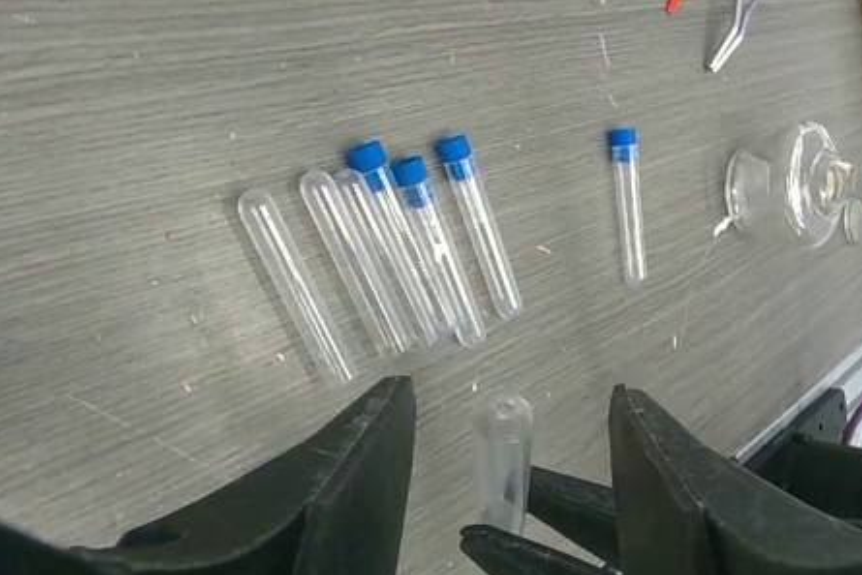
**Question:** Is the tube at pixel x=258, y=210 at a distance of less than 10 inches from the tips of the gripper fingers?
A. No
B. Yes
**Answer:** B. Yes

